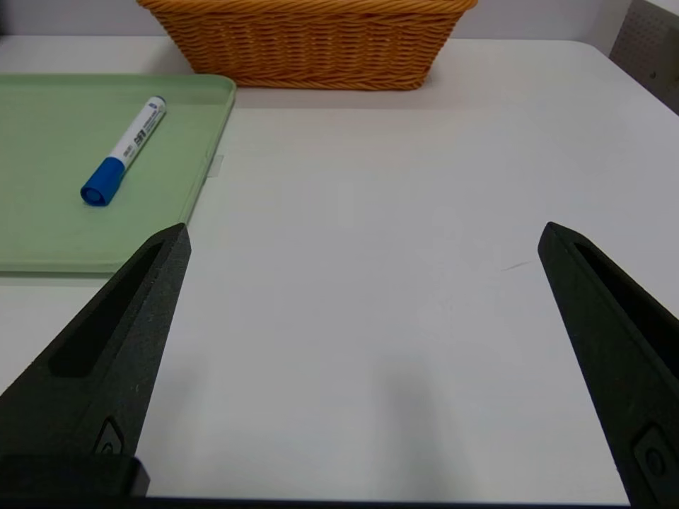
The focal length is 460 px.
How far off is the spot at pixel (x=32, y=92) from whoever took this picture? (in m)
Looks like 0.429 meters.
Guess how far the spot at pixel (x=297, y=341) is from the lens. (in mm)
Close to 228 millimeters.
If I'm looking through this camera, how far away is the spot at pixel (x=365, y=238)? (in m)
I'd say 0.287 meters.
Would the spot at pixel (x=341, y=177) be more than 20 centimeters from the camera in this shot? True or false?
True
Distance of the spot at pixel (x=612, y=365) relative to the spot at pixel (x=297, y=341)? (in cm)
approx 16.0 centimeters
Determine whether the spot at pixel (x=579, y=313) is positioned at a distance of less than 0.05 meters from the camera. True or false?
False
